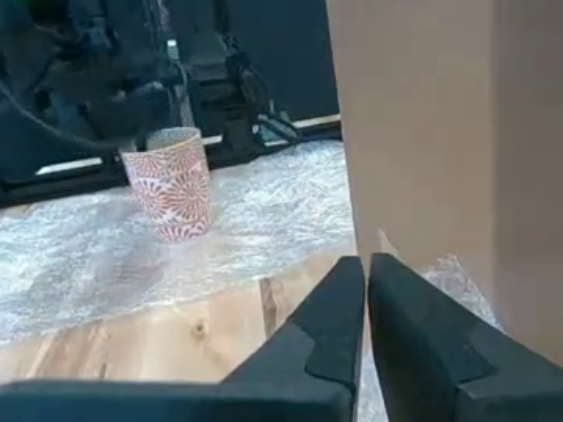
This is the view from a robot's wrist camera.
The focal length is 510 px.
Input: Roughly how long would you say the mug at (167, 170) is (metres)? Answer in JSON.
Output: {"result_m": 0.115}
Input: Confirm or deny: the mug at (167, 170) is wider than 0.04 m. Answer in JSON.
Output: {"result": true}
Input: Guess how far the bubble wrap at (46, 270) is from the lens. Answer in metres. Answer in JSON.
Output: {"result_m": 0.513}
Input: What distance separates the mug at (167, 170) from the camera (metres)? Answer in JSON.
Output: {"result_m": 0.506}
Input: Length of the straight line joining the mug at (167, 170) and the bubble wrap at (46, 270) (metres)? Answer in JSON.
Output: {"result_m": 0.162}
